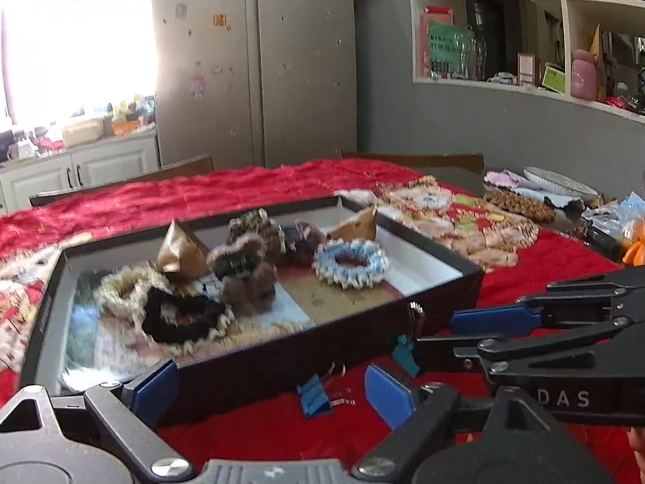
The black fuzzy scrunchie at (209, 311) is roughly 1.9 inches across.
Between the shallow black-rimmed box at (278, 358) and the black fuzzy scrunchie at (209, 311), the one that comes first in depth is the shallow black-rimmed box.
